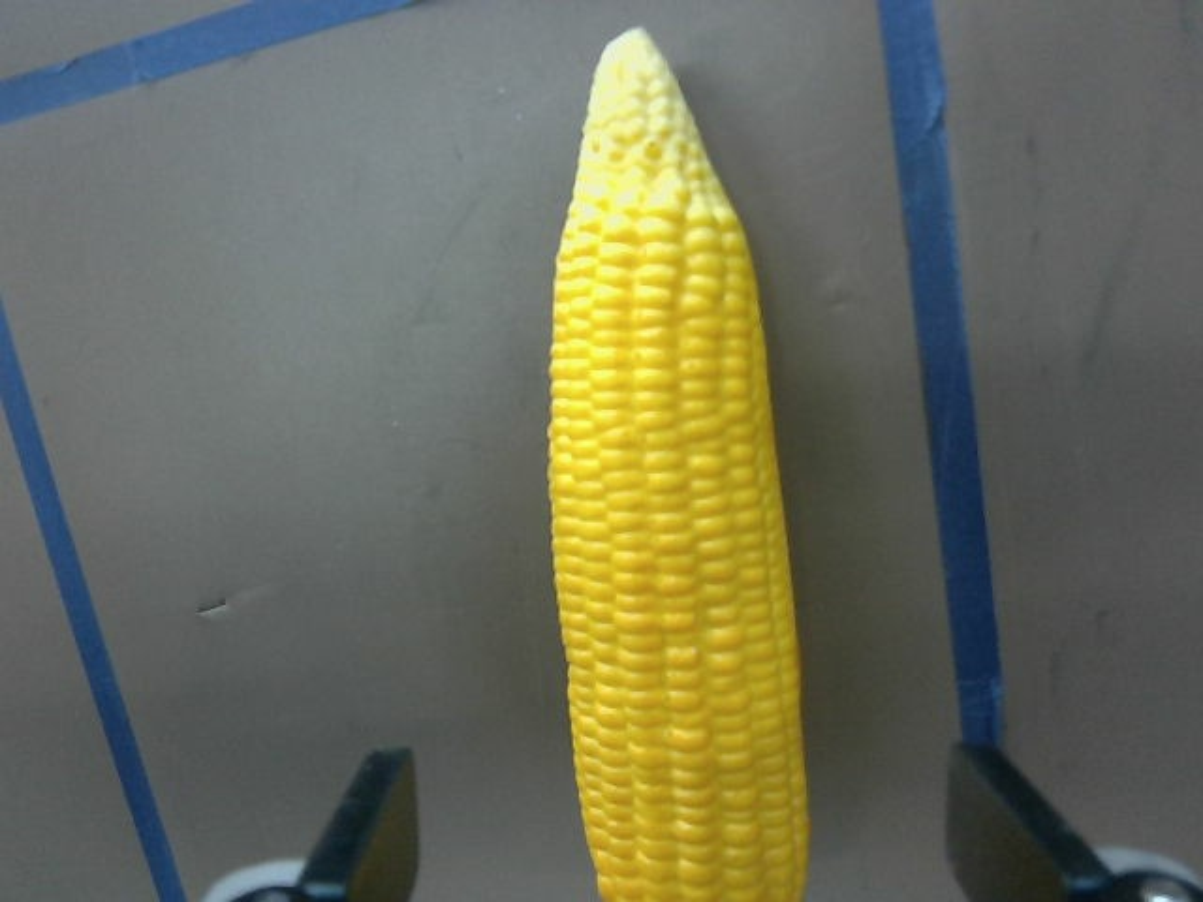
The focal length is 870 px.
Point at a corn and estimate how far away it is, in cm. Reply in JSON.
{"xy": [673, 592], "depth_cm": 15.8}
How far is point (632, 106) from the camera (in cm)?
15.9
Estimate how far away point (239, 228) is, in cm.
21.3
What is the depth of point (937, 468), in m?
0.19
